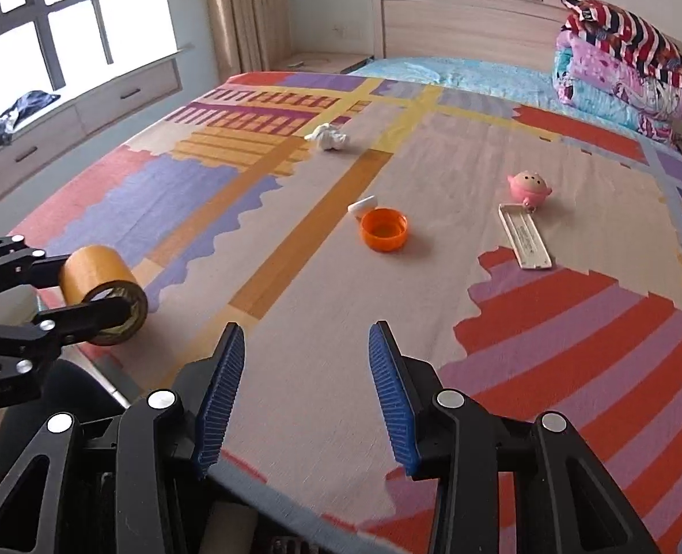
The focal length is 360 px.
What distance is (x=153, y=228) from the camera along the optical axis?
0.842 feet

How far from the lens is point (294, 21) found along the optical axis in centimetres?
184.4

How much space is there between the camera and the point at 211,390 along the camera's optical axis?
0.264 feet

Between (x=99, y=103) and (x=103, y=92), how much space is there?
0.175 ft

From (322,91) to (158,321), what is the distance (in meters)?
0.38

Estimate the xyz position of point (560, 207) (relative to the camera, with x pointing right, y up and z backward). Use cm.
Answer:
(17.7, 5.2, -24.1)

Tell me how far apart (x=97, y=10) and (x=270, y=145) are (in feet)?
7.24

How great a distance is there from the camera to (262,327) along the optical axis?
0.19 metres

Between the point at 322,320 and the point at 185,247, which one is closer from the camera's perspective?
the point at 322,320

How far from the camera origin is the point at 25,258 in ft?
0.48

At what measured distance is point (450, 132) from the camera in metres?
0.33

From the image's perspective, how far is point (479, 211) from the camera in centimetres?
24.2

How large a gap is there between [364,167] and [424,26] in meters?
1.84

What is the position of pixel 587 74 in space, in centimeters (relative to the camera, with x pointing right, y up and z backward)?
(101.8, 77.4, -98.5)

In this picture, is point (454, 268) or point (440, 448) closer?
point (440, 448)

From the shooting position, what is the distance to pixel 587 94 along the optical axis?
3.426ft

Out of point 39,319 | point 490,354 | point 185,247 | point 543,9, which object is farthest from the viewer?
point 543,9

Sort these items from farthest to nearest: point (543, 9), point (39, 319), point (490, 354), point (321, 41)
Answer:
point (321, 41)
point (543, 9)
point (490, 354)
point (39, 319)

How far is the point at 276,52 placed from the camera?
1798 mm

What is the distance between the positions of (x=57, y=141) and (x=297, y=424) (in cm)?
151.8

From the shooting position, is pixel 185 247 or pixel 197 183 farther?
pixel 197 183

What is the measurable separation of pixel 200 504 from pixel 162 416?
0.33m

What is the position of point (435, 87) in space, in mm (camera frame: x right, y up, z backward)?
(134, 256, -423)
